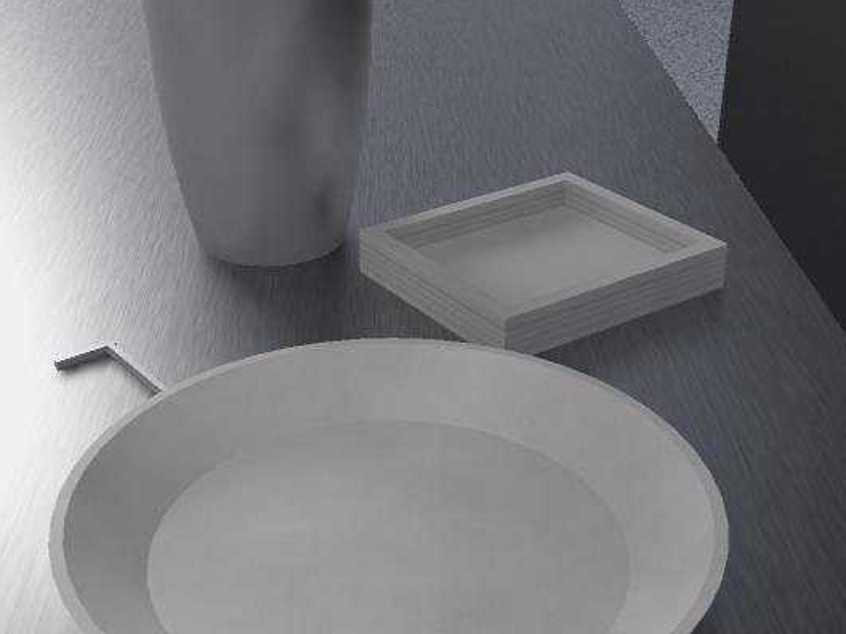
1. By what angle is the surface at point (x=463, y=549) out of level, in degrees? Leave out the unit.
0
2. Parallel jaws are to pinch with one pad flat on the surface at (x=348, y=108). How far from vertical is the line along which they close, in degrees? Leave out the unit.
84
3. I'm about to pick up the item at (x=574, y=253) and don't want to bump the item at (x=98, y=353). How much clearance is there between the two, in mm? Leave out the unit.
102
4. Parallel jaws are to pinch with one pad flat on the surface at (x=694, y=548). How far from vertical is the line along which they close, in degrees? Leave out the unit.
41
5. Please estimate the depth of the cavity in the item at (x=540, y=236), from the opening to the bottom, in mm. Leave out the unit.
11
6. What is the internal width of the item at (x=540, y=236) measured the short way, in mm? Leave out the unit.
77
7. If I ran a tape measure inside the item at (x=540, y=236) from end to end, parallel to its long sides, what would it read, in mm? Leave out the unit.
92
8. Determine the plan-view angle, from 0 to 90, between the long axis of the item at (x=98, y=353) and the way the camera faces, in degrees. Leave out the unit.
39
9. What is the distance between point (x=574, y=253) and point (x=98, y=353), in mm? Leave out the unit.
186
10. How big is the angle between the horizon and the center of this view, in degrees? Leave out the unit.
28
